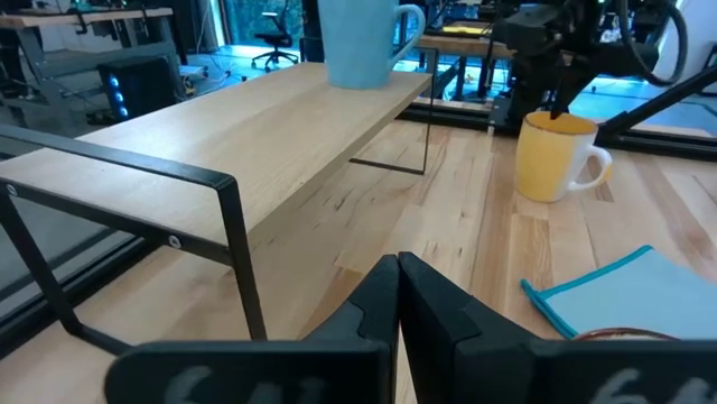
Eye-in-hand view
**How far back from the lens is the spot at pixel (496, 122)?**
71.5 centimeters

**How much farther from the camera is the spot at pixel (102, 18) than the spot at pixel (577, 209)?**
236.9 centimeters

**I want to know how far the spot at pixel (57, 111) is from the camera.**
278.5 centimeters

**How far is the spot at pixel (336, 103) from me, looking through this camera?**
35.6 centimeters

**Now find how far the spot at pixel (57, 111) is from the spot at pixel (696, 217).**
371.0 centimeters

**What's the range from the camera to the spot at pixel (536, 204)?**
49.0 centimeters

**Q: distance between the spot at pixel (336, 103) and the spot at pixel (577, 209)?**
35.4 centimeters

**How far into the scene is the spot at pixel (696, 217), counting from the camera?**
47.2 centimeters

